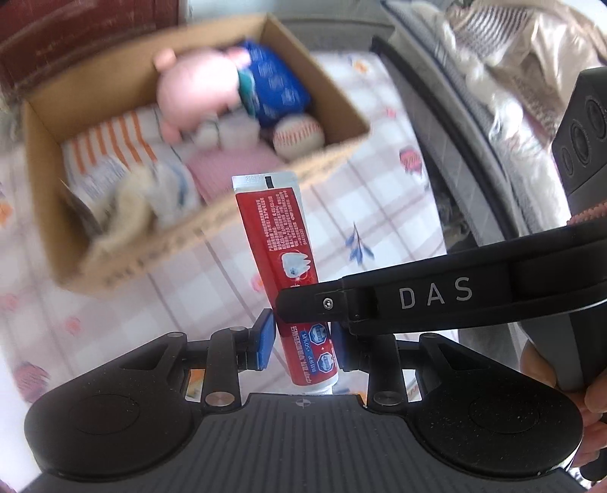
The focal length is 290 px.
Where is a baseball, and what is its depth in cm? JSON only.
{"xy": [298, 137], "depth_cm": 28.4}
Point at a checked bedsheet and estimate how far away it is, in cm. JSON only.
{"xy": [379, 212], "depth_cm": 36.8}
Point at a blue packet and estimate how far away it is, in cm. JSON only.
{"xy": [276, 90], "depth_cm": 27.7}
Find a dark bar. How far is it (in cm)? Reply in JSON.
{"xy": [448, 113], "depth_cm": 56.9}
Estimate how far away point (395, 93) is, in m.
0.46
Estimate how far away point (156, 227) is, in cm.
21.3
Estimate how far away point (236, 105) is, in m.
0.29
